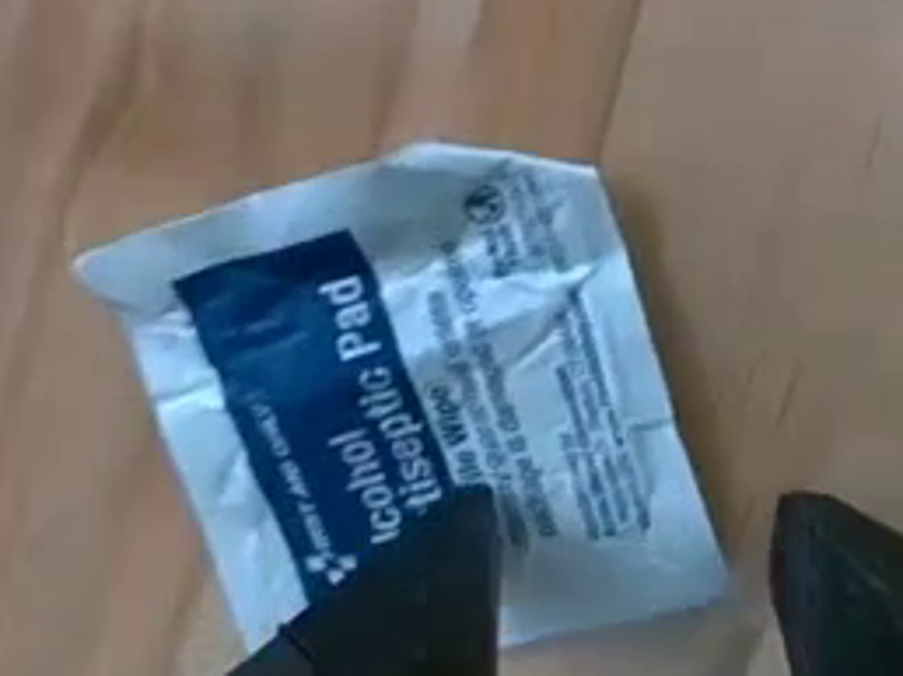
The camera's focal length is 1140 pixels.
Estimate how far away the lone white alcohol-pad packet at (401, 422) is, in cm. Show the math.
True size ≈ 5.1 cm
Edges: (190, 489), (647, 345)
Size in pixels = √((647 − 190)² + (489 − 345)²) = 479 px
Distance from the camera = focal length × true size ÷ size in pixels = 1140 × 5.1 ÷ 479 = 12.1 cm
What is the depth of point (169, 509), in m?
0.12
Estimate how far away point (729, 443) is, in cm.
11.4
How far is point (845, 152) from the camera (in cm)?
10.6
